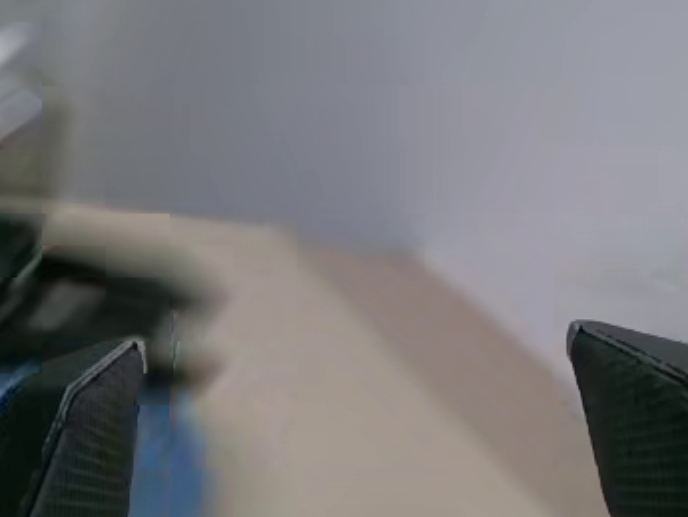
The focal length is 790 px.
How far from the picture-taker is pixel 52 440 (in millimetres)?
68

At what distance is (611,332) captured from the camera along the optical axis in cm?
9.8

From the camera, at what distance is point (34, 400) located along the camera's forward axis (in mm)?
73

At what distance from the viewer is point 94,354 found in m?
0.09

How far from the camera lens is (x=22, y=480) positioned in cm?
6.4

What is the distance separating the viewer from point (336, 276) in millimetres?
790

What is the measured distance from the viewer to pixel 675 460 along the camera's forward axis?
7.7 centimetres

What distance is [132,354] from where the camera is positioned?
97 millimetres
